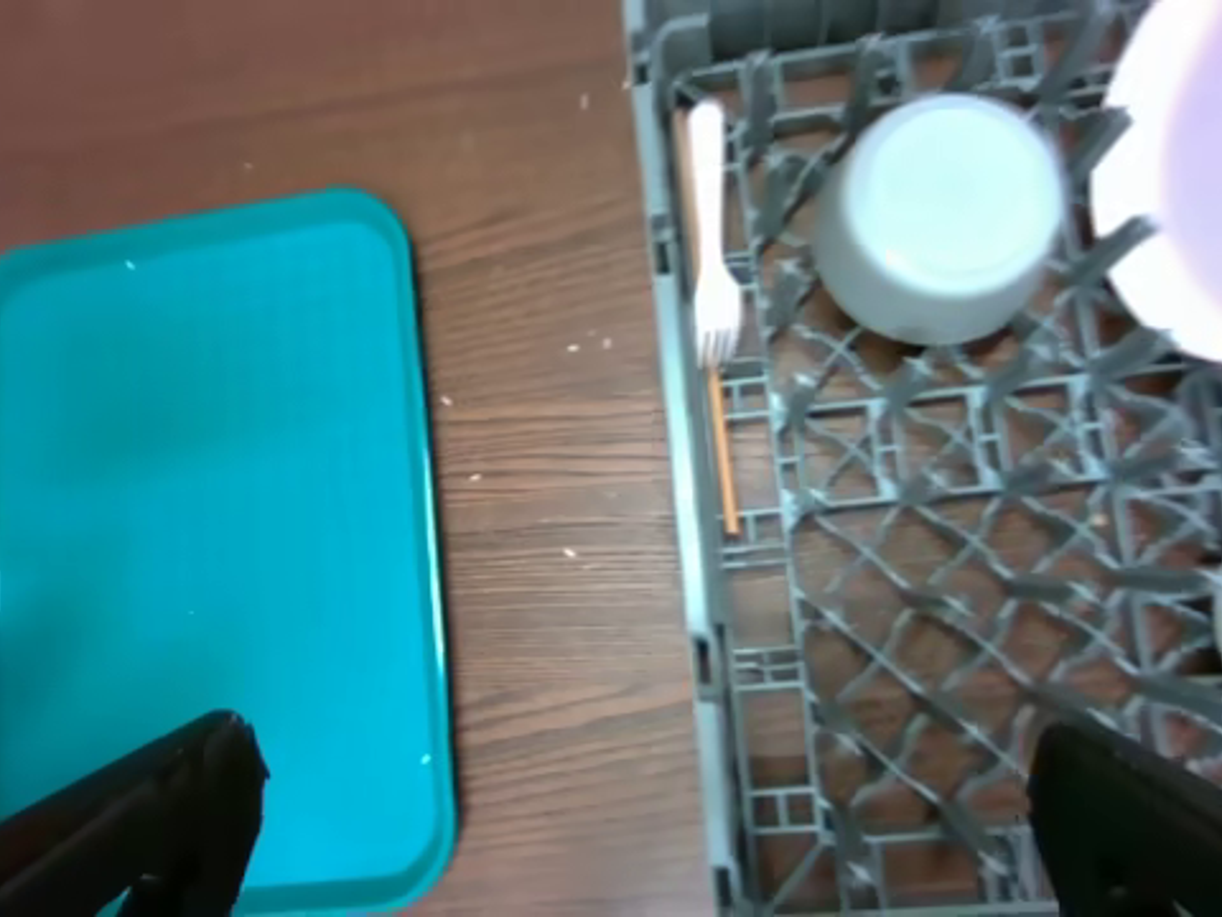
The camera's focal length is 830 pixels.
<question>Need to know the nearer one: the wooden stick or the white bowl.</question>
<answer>The white bowl</answer>
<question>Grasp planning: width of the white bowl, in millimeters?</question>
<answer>102 mm</answer>
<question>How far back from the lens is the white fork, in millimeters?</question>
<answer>438 mm</answer>
